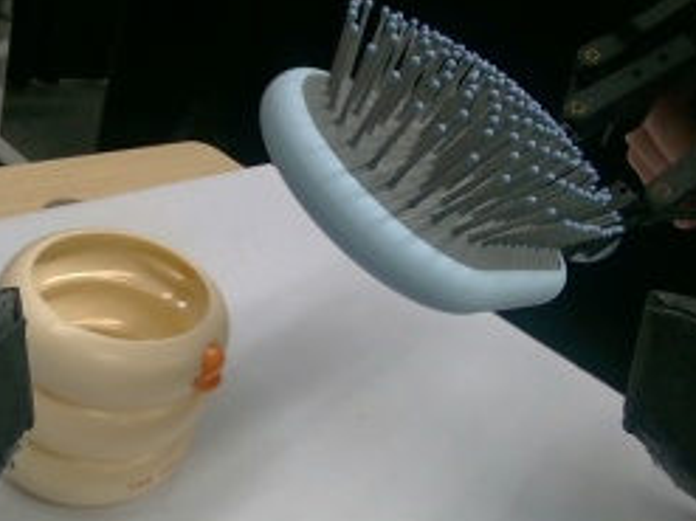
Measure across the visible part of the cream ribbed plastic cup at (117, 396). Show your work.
Actual size ~ 12.4 cm
Endpoints: (110, 233), (122, 500)
Apparent size = sqrt((122 - 110)**2 + (500 - 233)**2) = 267 px
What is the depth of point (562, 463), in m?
0.433
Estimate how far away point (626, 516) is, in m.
0.412
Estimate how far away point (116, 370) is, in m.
0.234
